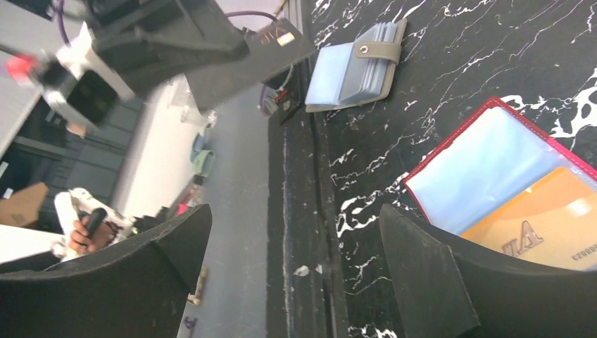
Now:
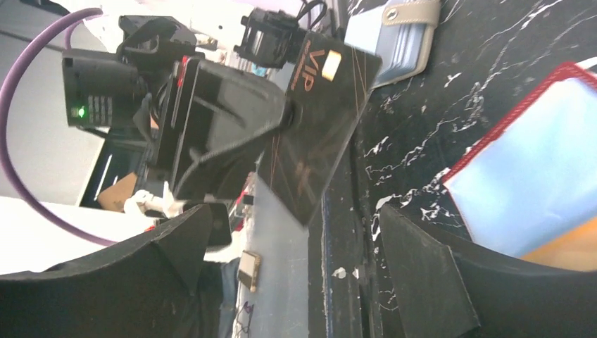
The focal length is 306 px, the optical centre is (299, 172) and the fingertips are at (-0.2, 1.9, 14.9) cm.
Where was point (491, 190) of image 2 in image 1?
[443, 186]
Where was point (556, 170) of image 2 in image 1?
[490, 167]
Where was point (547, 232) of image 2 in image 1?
[485, 210]
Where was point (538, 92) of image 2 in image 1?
[476, 116]
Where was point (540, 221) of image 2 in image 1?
[479, 203]
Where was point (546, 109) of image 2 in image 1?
[482, 127]
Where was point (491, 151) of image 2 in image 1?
[443, 157]
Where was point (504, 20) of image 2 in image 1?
[450, 65]
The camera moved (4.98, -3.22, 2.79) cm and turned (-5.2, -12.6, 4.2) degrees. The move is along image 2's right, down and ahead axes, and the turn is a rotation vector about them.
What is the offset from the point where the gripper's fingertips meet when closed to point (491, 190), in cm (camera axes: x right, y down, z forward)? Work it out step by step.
In image 1: (443, 186)
Lens distortion: small
With the camera's turn undone = (443, 186) rotated by (5.2, 12.6, -4.2) degrees = (536, 143)
Shift in y = 143 − 190 = -47 px
Pixels from centre = 143 − 172 = -29 px
Depth = (focal length × move down − pixels from centre × move ahead) ÷ shift = (306 × (-3.22) − (-29) × 2.79) ÷ (-47) = (-985.32 − (-80.91)) ÷ (-47) = -904.41 ÷ (-47) = 19.2 cm
Right of the camera ≈ 12.2 cm
Down from the camera ≈ 1.2 cm
Offset = (right, down, depth) − fingertips = (12.2, 1.2, 19.2) − (-0.2, 1.9, 14.9) = (12.4, -0.7, 4.3) cm
Between the fingers? no
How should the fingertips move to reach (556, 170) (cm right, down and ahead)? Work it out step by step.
In image 1: (490, 167)
Lens distortion: small
With the camera's turn undone = (490, 167) rotated by (5.2, 12.6, -4.2) degrees = (601, 116)
Shift in y = 116 − 170 = -54 px
Pixels from centre = 116 − 172 = -56 px
Depth = (focal length × move down − pixels from centre × move ahead) ÷ shift = (306 × (-3.22) − (-56) × 2.79) ÷ (-54) = (-985.32 − (-156.24)) ÷ (-54) = -829.08 ÷ (-54) = 15.4 cm
Right of the camera ≈ 13.1 cm
Down from the camera ≈ -0.1 cm
Offset = (right, down, depth) − fingertips = (13.1, -0.1, 15.4) − (-0.2, 1.9, 14.9) = (13.3, -2.0, 0.5) cm
Between the fingers? no
